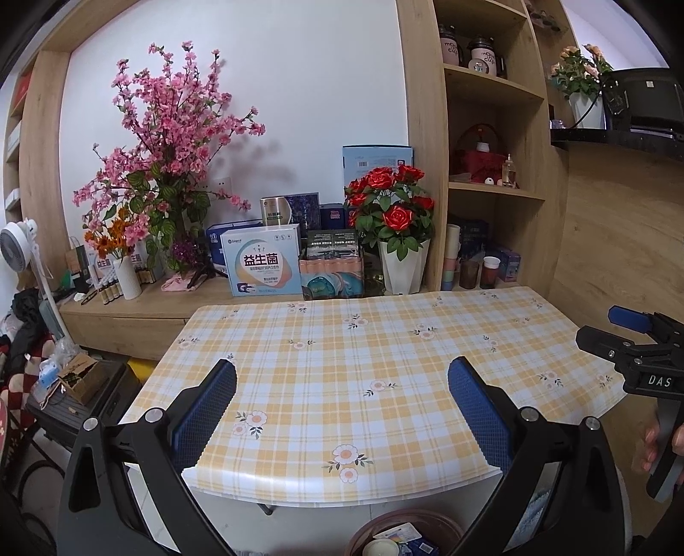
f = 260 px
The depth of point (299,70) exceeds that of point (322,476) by fifty centimetres.
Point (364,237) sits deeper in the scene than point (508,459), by eighty-two centimetres.
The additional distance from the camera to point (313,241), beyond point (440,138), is twenty-nine centimetres.
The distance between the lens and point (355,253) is eighty-seven centimetres.
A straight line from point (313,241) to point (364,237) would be eighteen centimetres long.
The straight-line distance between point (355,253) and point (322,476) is sixty-eight centimetres.
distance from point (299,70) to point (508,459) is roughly one hundred twenty-two centimetres
